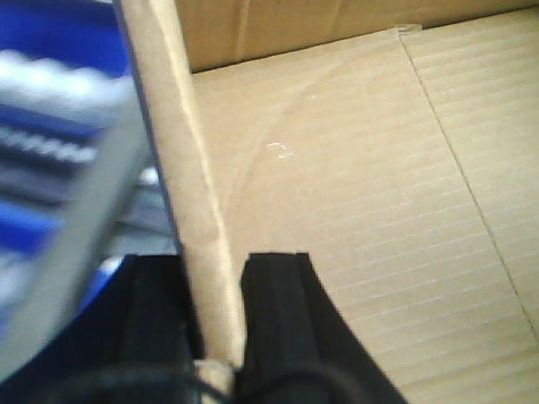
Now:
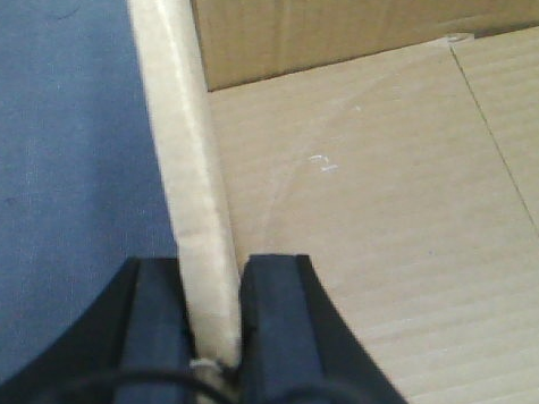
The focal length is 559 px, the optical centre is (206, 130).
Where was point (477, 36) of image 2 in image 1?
[424, 27]
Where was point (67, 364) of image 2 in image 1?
on the gripper
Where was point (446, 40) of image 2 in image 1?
[396, 30]
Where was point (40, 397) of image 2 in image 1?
on the gripper
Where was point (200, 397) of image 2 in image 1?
on the gripper
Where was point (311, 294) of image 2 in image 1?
on the gripper
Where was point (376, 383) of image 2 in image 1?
on the gripper
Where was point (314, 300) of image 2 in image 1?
on the gripper
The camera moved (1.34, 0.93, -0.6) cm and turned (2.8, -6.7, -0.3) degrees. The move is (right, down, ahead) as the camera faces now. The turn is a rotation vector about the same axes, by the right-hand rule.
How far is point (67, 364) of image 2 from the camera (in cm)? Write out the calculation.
Same point in image 1: it moves with the camera, so can't triangulate
Depth ≈ 7.4 cm
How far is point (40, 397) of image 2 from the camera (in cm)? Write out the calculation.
Same point in image 1: it moves with the camera, so can't triangulate
Depth ≈ 6.7 cm
